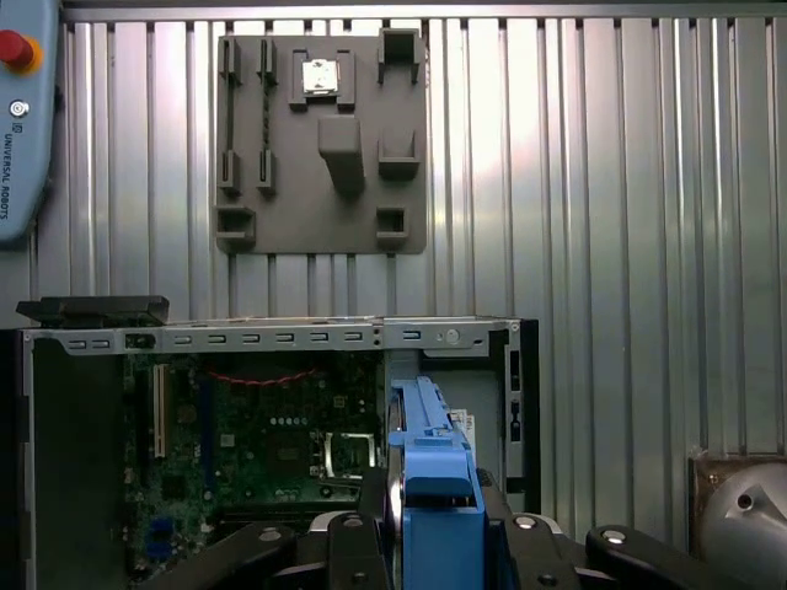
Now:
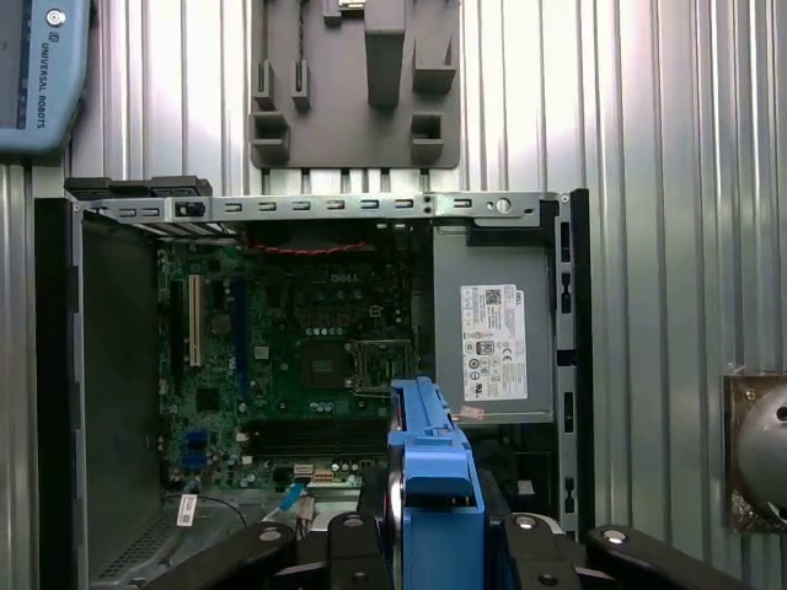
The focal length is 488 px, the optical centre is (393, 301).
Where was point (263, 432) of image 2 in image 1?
[229, 520]
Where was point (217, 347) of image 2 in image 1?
[183, 435]
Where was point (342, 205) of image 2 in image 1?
[292, 338]
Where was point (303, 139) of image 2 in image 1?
[268, 225]
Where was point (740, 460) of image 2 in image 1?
[703, 545]
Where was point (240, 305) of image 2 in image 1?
[206, 394]
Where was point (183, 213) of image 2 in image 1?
[133, 345]
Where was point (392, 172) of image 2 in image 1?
[358, 257]
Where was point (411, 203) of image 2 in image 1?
[360, 335]
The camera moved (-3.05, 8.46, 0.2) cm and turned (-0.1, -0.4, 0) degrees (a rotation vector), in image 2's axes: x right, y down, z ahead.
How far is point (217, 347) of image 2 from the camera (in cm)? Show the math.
Match in image 1: (183, 435)
Lens distortion: small
Corrected for the turn = (183, 435) rotated by (0.1, 0.4, 0) degrees = (187, 434)
Shift in y = 434 − 347 = 87 px
Pixels from centre = 434 − 301 = 133 px
Depth = (focal length × move down − pixels from centre × move ahead) ÷ shift = (488 × 8.46 − 133 × 0.2) ÷ 87 = (4128.48 − 26.6) ÷ 87 = 4101.88 ÷ 87 = 47.1 cm
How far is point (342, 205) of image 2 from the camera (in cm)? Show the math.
Match in image 1: (292, 338)
Lens distortion: small
Corrected for the turn = (292, 338) rotated by (0.1, 0.4, 0) degrees = (296, 337)
Shift in y = 337 − 205 = 132 px
Pixels from centre = 337 − 301 = 36 px
Depth = (focal length × move down − pixels from centre × move ahead) ÷ shift = (488 × 8.46 − 36 × 0.2) ÷ 132 = (4128.48 − 7.2) ÷ 132 = 4121.28 ÷ 132 = 31.2 cm
